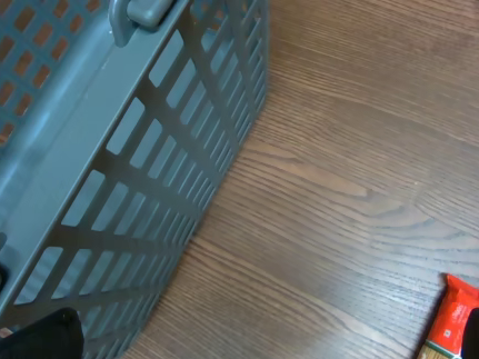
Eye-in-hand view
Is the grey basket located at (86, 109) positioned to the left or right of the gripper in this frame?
Left
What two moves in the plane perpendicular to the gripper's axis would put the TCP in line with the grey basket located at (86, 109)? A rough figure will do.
Left 7cm, then up 4cm
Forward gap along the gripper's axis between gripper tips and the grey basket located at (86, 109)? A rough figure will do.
7cm
